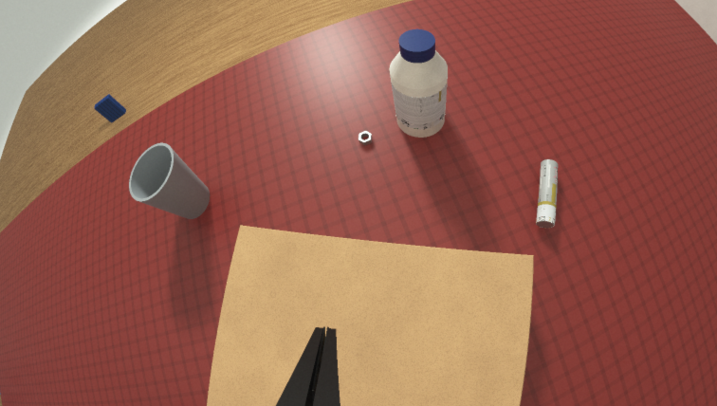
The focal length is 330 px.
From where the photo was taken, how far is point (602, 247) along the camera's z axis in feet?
0.831

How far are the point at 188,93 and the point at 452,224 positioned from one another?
42.3cm

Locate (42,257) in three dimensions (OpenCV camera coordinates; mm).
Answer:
(-585, 97, 396)

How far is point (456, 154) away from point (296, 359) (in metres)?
0.241

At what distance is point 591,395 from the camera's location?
0.676 ft

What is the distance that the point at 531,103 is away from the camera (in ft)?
1.063

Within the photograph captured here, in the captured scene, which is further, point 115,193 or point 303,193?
point 115,193

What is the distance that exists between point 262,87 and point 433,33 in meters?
0.240

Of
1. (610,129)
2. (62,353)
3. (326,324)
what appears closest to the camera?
(326,324)

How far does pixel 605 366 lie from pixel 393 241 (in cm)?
24.1

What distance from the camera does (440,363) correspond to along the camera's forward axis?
0.200 meters

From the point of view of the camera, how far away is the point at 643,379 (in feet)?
0.639

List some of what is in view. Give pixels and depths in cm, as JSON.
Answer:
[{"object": "nut", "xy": [365, 135], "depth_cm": 34.2}, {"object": "box", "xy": [391, 323], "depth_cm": 21.7}, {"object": "bottle", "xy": [419, 84], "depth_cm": 26.0}, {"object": "battery", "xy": [547, 193], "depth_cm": 26.7}, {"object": "cup", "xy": [175, 188], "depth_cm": 29.0}]

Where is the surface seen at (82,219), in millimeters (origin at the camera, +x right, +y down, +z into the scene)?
(-447, 25, 397)

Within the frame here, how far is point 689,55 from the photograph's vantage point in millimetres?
308

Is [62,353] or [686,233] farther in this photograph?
[62,353]

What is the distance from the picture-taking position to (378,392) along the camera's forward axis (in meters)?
0.200

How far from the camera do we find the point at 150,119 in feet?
1.439
